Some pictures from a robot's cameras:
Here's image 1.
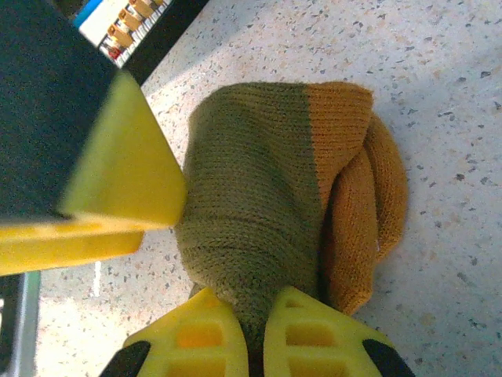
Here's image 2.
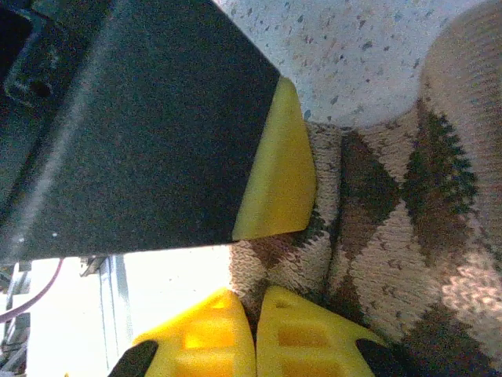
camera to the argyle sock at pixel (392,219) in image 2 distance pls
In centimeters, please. 8.2 centimetres
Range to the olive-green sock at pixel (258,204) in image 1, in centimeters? 8.6 centimetres
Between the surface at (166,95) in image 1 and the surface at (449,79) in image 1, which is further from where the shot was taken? the surface at (166,95) in image 1
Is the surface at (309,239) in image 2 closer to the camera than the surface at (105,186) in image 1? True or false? false
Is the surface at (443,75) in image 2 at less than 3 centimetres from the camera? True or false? false
